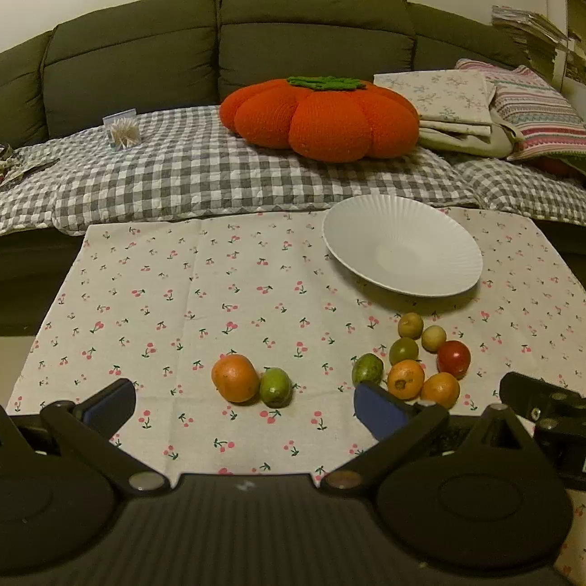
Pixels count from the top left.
[request] What would you say the width of the green fruit @ (275, 386) is (meters)? Just the number.
[reply] 0.030
[request] Work out how far the orange fruit @ (235, 377) is from the white ribbed plate @ (348, 226). Give it in meters. Just the number.
[reply] 0.266
